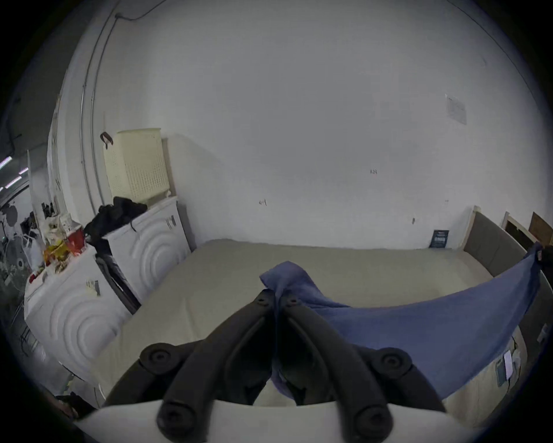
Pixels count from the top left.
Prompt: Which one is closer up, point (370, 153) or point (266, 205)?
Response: point (370, 153)

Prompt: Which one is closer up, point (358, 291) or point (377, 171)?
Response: point (358, 291)

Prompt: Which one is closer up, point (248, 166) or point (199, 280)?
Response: point (199, 280)

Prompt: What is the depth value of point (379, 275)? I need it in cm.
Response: 69.7

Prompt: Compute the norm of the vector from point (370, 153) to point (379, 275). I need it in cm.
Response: 64.5

